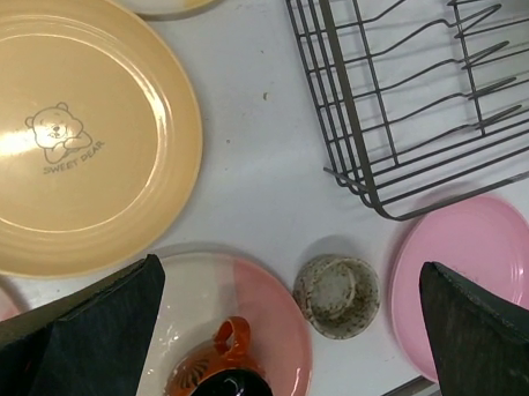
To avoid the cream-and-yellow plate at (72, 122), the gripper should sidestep right.
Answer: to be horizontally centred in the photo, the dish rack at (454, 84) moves left.
